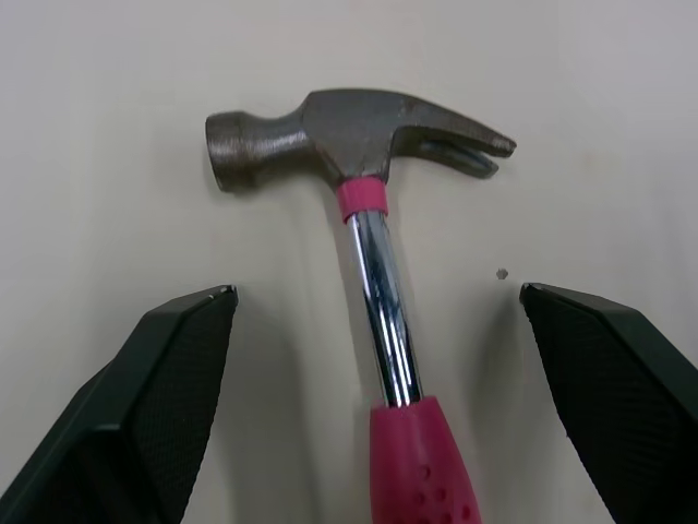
Input: Find the distance between the surface at (456,380) and the camera. Reply in plain English.
Output: The z-distance from the camera to the surface at (456,380) is 9.6 cm.
Input: How far would I have to move to get from the surface at (478,212) to the surface at (60,346) in a straight line? Reply in plain English.
Output: The distance separating the surface at (478,212) and the surface at (60,346) is roughly 10.6 cm.
Input: Let me check the distance from the surface at (187,459) to the surface at (345,124). Reply in plain English.
Output: Measured in 3D, the distance from the surface at (187,459) to the surface at (345,124) is 7.8 cm.
Input: For my depth test, please say which of the surface at (187,459) and the surface at (478,212) is the farther object. Reply in plain English.
Output: In terms of distance to the camera, between the surface at (187,459) and the surface at (478,212) the larger belongs to the surface at (478,212).
Input: Guess how far the surface at (680,236) is from the lens. Reply in plain English.
Output: The surface at (680,236) appears at a camera distance of 10.6 cm.
